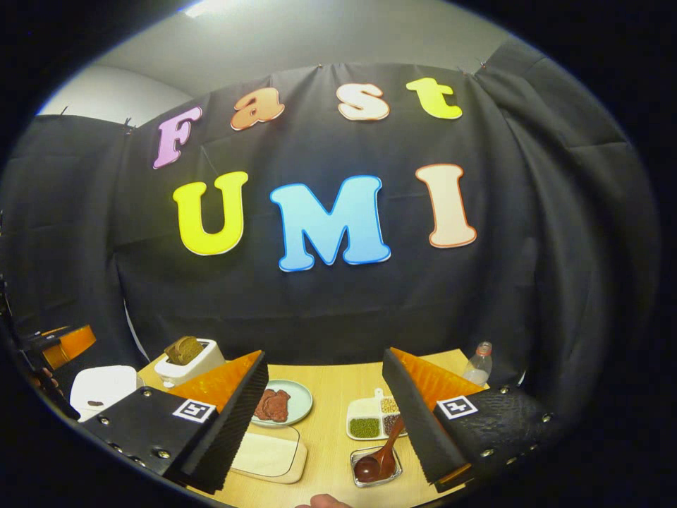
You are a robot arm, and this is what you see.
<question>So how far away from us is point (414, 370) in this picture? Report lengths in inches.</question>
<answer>It's 4.2 inches away.</answer>
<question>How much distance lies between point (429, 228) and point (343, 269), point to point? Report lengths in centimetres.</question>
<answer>It's about 30.3 centimetres.</answer>
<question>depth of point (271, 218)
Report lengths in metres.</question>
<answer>I'd say 0.675 metres.</answer>
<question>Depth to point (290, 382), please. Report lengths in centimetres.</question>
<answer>The camera is 52.2 centimetres from point (290, 382).</answer>
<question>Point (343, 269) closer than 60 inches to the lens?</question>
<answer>Yep.</answer>
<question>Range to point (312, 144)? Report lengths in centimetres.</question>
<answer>Depth: 67.6 centimetres.</answer>
